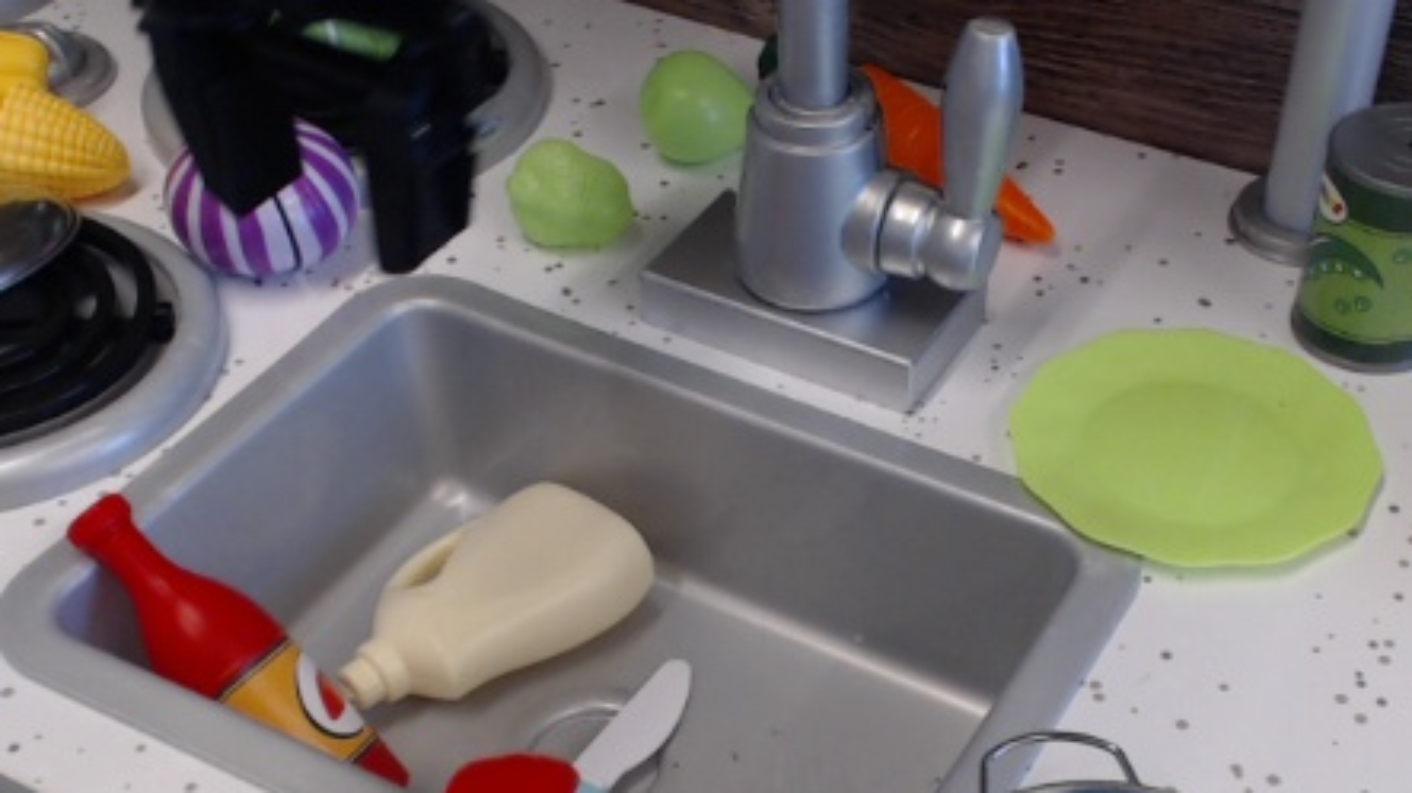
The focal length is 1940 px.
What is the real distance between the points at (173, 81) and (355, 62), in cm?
4.9
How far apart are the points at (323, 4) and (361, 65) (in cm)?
2.0
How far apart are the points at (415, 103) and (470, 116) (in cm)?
1.2
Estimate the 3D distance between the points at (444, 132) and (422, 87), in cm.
1.2
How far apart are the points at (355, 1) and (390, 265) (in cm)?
6.3
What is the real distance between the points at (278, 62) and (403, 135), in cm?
4.4
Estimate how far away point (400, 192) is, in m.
0.443
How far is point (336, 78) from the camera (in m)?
0.444
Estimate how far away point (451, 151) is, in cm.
44.6
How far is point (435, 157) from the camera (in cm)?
44.2
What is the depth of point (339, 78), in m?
0.443
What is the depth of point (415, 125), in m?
0.431
